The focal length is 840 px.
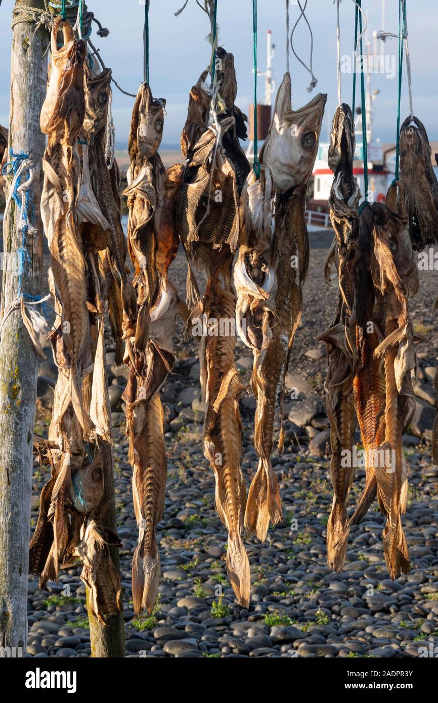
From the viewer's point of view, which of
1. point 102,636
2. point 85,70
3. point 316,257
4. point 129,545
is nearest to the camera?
point 85,70

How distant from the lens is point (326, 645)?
20.0 ft

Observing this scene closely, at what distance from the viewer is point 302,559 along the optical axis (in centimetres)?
769

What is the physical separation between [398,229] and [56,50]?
1.42 m

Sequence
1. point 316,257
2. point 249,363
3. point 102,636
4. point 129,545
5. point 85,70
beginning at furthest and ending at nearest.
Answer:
point 316,257, point 249,363, point 129,545, point 102,636, point 85,70

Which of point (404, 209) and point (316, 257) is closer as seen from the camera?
point (404, 209)

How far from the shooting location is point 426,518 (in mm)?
8617

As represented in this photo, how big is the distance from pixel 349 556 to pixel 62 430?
509 centimetres

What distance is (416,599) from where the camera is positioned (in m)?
6.98

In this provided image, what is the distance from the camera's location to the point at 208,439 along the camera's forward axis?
323 cm

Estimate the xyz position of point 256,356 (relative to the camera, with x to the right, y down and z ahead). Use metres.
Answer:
(0.14, 0.02, 3.08)

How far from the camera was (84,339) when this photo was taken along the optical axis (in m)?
3.12

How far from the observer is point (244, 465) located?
10180 mm

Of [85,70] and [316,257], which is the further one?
[316,257]

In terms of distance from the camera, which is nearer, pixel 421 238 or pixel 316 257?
pixel 421 238

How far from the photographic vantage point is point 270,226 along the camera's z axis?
3.00 m

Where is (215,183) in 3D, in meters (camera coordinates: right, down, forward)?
(-0.01, -0.63, 3.13)

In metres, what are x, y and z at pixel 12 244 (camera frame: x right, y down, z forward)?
(-0.88, -0.45, 3.57)

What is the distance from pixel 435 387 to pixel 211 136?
1.30 meters

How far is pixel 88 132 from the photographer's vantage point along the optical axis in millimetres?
3197

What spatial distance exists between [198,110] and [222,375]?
3.42ft

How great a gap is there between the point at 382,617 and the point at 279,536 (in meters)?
1.71
